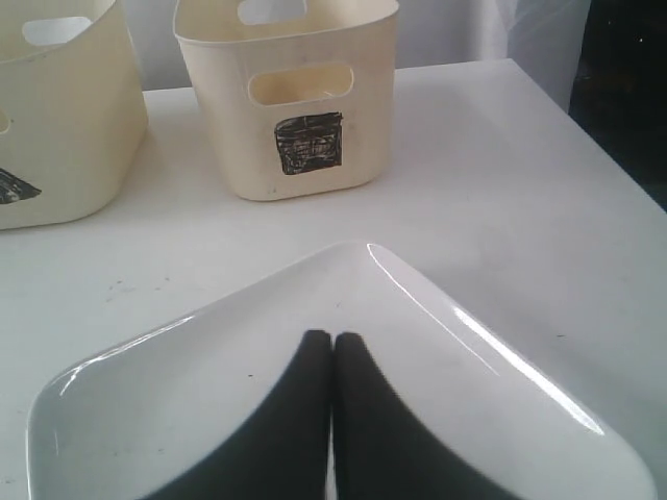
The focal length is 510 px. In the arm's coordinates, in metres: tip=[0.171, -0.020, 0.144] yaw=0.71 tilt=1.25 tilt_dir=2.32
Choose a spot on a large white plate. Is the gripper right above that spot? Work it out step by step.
Large white plate: at (210, 386)
Spot straight below the gripper: below the picture
Offset right in the picture ≈ -0.091 m
Offset up in the picture ≈ 0.113 m
Picture right, in the arm's axes = (cos(yaw), sin(yaw)) = (cos(0.71), sin(0.71)) = (0.758, 0.652)
Picture up, in the arm's axes = (-sin(yaw), cos(yaw)) = (-0.652, 0.758)
Move = offset right × picture right + offset up × picture up = -0.091 × (0.758, 0.652) + 0.113 × (-0.652, 0.758) = (-0.143, 0.026) m
Target = tip + move = (0.171, -0.020) + (-0.143, 0.026) = (0.028, 0.006) m
Distance to move = √((-0.143)² + 0.026²) = 0.145 m
Lined up (within 0.02 m)? 0.145 ≥ 0.02, so no
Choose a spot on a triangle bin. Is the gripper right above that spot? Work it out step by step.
Triangle bin: at (52, 116)
Spot straight below the gripper: below the picture
Offset right in the picture ≈ -0.228 m
Offset up in the picture ≈ 0.305 m
Picture right, in the arm's axes = (cos(yaw), sin(yaw)) = (cos(0.71), sin(0.71)) = (0.758, 0.652)
Picture up, in the arm's axes = (-sin(yaw), cos(yaw)) = (-0.652, 0.758)
Move = offset right × picture right + offset up × picture up = -0.228 × (0.758, 0.652) + 0.305 × (-0.652, 0.758) = (-0.372, 0.083) m
Target = tip + move = (0.171, -0.020) + (-0.372, 0.083) = (-0.201, 0.063) m
Distance to move = √((-0.372)² + 0.083²) = 0.381 m
Lined up (within 0.02 m)? 0.381 ≥ 0.02, so no
